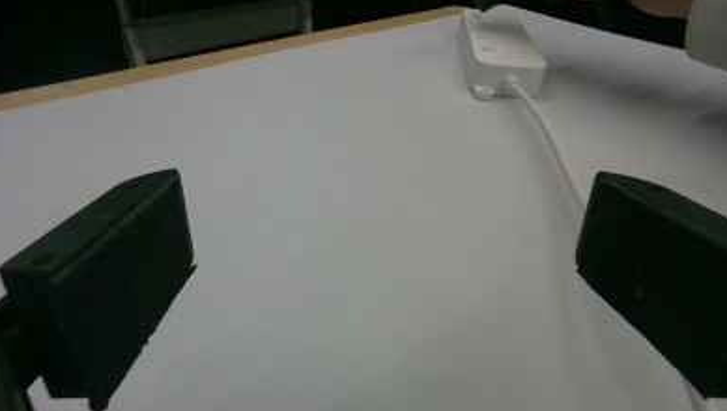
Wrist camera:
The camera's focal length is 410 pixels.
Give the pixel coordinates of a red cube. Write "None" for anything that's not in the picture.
None

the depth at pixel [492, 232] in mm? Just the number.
251

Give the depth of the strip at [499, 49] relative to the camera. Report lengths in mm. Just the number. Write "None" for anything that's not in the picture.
420

